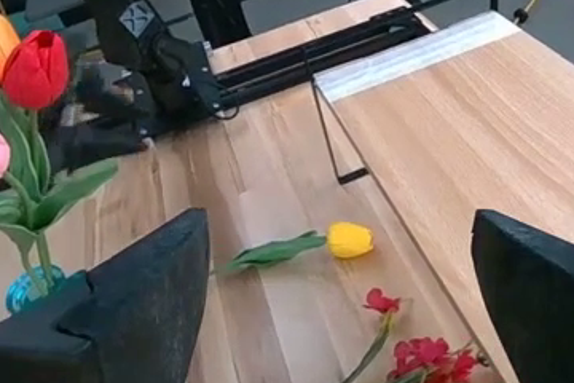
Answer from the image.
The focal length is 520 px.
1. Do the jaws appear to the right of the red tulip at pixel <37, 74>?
yes
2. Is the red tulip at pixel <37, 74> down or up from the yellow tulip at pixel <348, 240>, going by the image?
up
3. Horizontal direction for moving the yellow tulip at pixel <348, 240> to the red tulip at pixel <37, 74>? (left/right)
left
